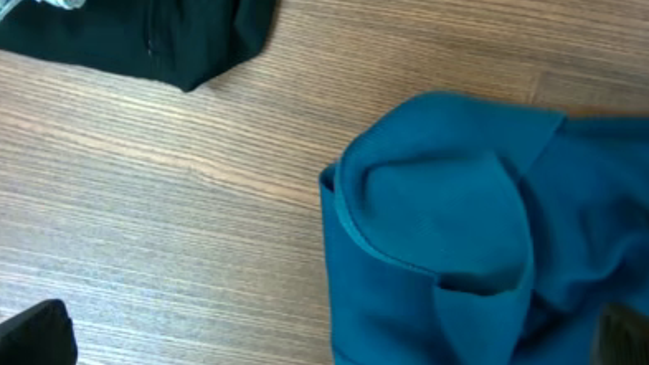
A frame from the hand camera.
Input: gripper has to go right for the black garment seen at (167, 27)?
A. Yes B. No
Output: B. No
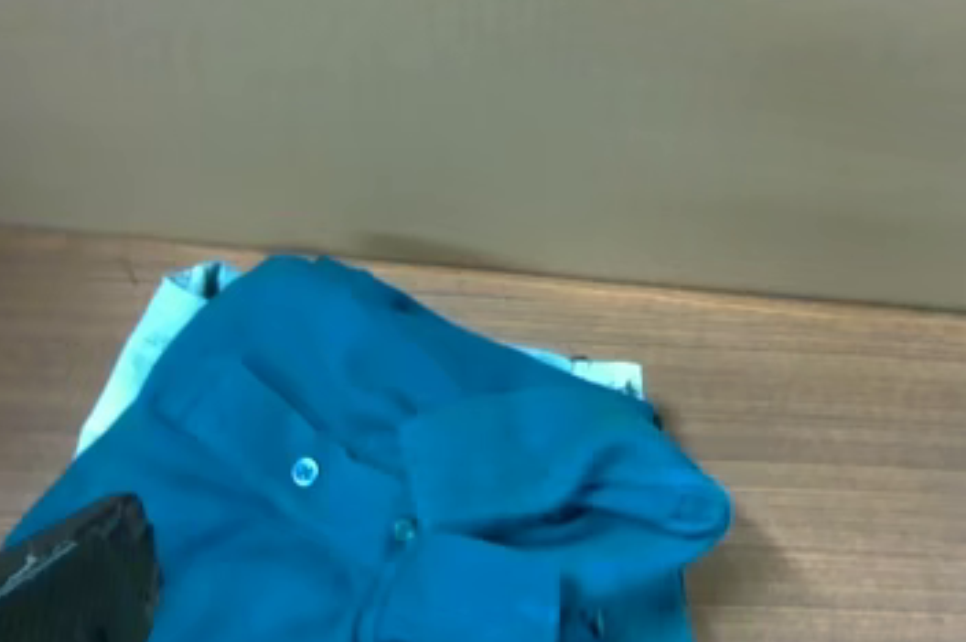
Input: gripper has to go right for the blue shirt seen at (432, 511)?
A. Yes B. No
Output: B. No
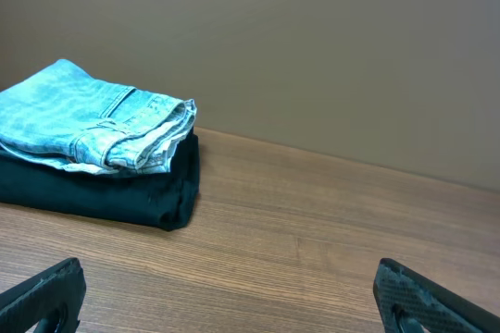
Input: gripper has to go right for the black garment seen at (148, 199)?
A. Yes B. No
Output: B. No
